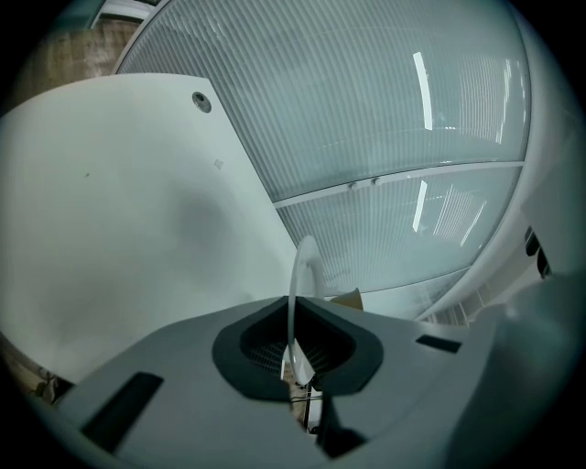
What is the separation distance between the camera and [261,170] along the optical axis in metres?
0.52

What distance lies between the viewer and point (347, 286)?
1114 millimetres

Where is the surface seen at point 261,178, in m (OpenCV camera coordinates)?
(-0.132, -0.230, 0.545)

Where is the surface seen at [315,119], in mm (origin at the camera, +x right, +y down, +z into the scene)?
(72, -372, 374)

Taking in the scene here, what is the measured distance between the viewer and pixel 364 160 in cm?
44.9

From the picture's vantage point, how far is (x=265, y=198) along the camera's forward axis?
0.48 metres

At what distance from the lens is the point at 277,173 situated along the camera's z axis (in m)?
0.53

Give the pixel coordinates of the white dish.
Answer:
[300, 274]

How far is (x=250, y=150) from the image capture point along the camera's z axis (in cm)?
46.7

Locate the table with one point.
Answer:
(118,210)

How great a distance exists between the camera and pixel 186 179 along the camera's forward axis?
7.93 inches

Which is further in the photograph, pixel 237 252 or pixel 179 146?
pixel 237 252

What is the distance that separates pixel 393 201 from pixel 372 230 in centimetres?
18.5

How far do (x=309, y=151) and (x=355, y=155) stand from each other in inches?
6.63

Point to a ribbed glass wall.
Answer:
(385,119)

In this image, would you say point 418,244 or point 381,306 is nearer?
point 418,244

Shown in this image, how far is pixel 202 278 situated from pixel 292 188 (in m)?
0.48

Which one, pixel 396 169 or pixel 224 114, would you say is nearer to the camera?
pixel 224 114

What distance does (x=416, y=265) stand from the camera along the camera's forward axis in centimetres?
84.0

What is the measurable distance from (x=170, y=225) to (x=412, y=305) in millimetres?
2326
